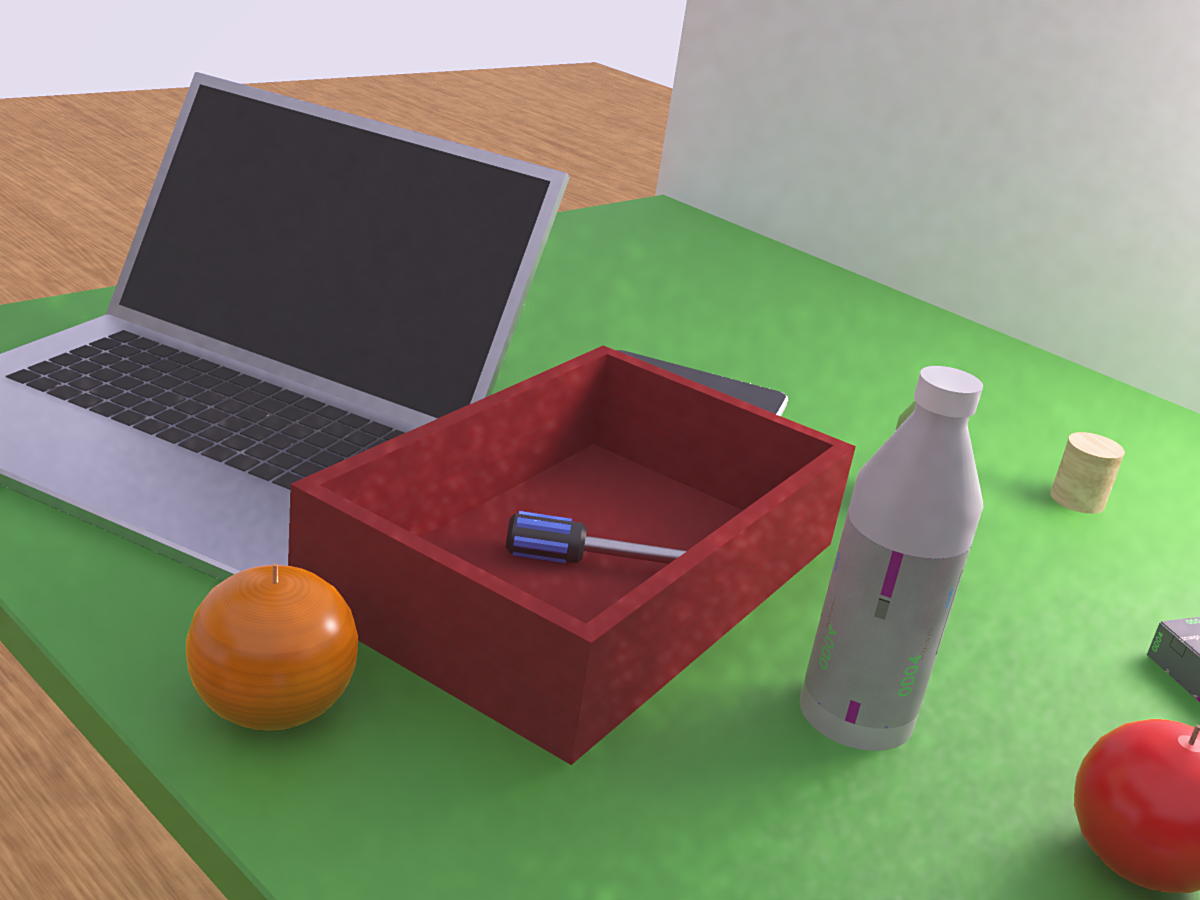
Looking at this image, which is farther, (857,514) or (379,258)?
(379,258)

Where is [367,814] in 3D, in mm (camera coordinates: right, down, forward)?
(-107, 168, 604)

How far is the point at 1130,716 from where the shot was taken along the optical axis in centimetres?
75.5

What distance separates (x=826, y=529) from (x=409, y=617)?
30.5 centimetres

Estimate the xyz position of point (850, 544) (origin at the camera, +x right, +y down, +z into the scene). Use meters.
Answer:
(0.126, 0.048, 0.662)

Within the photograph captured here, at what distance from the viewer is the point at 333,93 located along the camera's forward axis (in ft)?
18.053

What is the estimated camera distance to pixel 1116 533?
0.953 meters

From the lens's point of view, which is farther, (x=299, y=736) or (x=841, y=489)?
(x=841, y=489)

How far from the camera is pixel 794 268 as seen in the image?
4.552ft

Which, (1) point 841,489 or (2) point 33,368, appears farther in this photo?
(2) point 33,368

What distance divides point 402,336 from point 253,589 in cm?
35.1

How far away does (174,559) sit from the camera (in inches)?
29.86

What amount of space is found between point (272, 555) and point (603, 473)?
0.836 feet

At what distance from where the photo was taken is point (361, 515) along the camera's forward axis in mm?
691

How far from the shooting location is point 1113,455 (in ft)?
3.145

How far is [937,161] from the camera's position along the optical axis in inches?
51.29

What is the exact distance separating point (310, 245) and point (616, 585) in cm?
36.8
